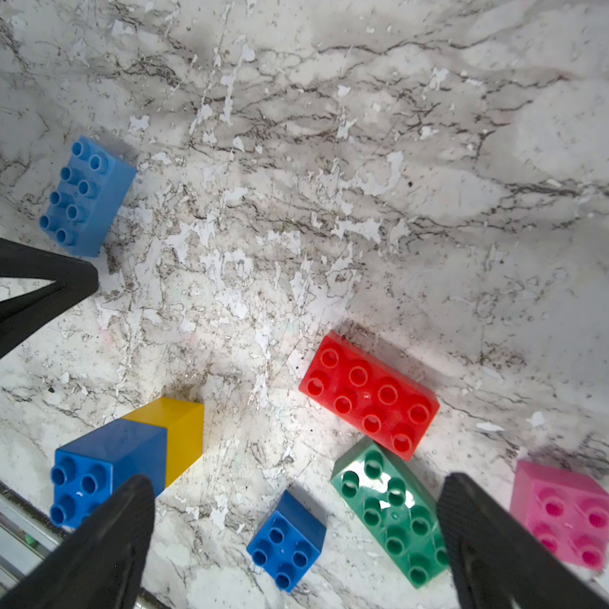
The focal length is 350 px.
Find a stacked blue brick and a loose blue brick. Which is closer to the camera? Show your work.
Stacked blue brick: pixel (108, 469), depth ≈ 14.7 cm
Loose blue brick: pixel (285, 538), depth ≈ 18.5 cm
Comparison: 14.7 < 18.5
Closer: stacked blue brick
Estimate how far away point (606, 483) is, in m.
0.165
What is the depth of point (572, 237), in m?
0.165
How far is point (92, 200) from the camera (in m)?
0.205
